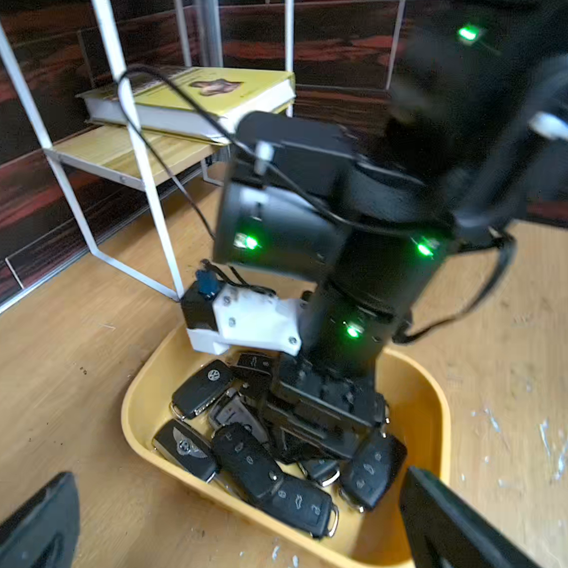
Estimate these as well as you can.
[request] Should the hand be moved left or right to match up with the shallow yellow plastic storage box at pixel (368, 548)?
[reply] Right
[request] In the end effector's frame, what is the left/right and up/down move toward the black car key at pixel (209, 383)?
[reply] 27 mm to the left, then 140 mm down
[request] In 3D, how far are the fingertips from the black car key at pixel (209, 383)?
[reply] 250 mm
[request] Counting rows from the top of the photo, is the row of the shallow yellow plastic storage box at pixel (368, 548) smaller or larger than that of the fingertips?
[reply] Larger
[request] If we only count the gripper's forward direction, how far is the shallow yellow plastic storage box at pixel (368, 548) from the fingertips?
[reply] 80 mm
